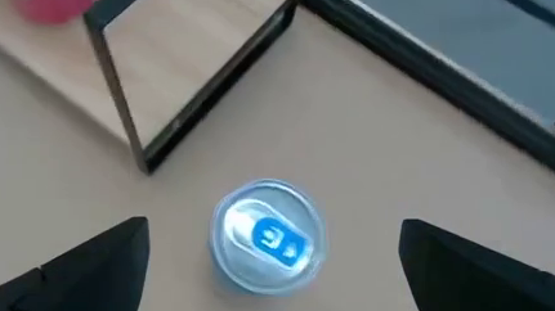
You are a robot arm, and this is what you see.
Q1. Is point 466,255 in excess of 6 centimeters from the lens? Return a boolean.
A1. True

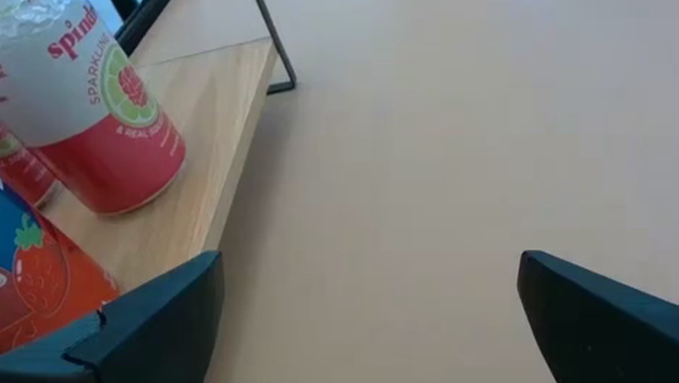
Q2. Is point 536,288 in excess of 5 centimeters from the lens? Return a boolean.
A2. True

